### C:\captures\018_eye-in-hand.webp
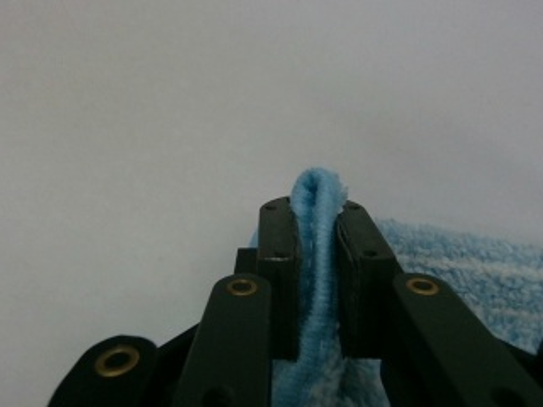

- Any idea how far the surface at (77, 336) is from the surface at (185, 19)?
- 15.7 cm
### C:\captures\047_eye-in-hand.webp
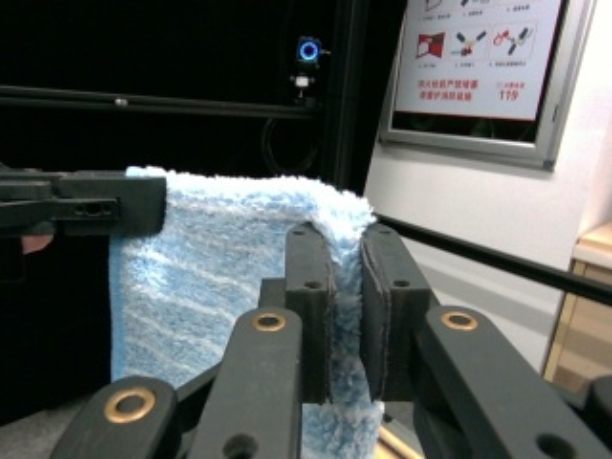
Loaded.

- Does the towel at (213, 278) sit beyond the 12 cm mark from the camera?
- Yes
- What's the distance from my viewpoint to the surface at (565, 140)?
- 116.8 cm
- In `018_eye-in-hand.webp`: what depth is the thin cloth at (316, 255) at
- 9.4 cm
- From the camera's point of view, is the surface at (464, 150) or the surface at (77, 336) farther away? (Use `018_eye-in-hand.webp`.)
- The surface at (464, 150)
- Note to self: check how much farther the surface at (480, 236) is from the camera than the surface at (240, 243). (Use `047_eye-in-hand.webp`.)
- 122.6 cm
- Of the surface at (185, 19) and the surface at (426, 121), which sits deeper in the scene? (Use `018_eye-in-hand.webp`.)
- The surface at (185, 19)
